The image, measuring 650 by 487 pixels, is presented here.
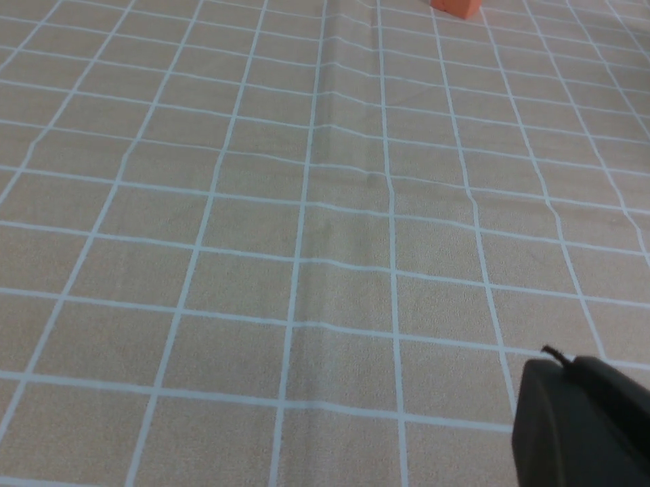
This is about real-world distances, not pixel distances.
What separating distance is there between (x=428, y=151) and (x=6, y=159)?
246 millimetres

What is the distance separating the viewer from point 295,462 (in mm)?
226

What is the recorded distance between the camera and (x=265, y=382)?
0.249 m

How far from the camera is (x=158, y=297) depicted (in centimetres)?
27.3

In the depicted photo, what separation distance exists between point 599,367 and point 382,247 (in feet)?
0.708

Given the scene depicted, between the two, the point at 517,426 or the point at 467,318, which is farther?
the point at 467,318

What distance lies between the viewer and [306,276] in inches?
11.69

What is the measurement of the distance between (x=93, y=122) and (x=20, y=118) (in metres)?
0.039

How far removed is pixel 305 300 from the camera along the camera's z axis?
0.286 meters

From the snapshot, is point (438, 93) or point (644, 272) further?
point (438, 93)

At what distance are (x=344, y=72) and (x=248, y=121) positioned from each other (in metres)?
0.107

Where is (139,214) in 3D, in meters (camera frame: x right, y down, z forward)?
(-0.094, -0.015, 0.310)

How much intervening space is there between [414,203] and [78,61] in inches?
9.53

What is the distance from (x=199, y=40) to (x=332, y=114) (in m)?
0.126

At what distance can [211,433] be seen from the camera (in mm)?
229

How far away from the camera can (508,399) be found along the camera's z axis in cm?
26.2

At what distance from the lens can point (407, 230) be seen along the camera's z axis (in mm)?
336

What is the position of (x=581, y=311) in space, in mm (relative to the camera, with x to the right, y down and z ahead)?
(130, 35, 310)

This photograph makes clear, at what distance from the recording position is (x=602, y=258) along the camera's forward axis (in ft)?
1.130

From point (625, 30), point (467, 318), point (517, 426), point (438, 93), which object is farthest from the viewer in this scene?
point (625, 30)

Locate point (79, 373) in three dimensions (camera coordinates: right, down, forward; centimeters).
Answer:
(-9.6, 5.1, 23.9)

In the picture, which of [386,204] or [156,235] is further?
[386,204]

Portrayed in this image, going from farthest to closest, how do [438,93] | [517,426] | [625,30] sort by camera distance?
[625,30] > [438,93] > [517,426]
